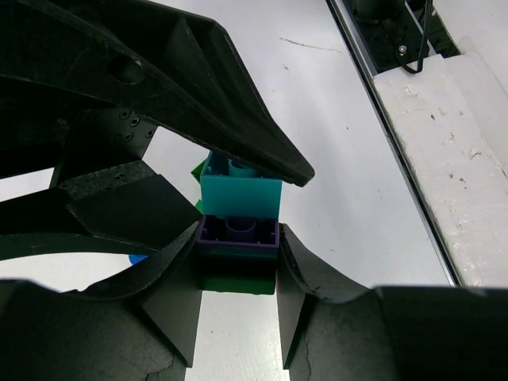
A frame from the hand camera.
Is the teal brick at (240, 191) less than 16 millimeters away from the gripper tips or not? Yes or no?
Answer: no
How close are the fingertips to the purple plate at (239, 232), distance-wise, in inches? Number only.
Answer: 1.0
